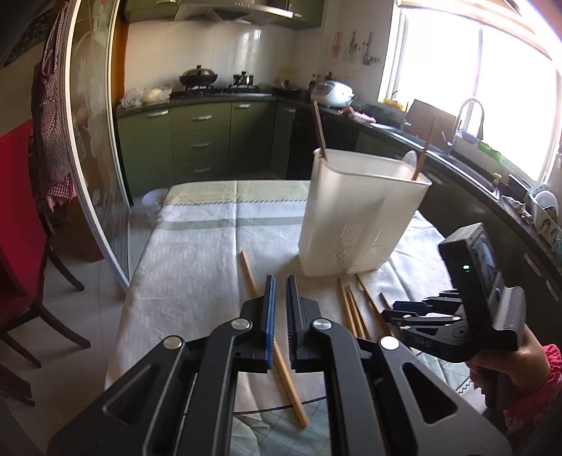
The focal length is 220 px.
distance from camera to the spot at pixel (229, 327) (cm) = 7.6
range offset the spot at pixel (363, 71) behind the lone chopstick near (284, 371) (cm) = 115.8
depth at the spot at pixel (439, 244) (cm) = 14.3
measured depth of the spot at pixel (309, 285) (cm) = 27.8
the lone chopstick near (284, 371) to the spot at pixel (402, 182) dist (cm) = 23.1
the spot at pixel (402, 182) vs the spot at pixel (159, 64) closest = spot at pixel (402, 182)
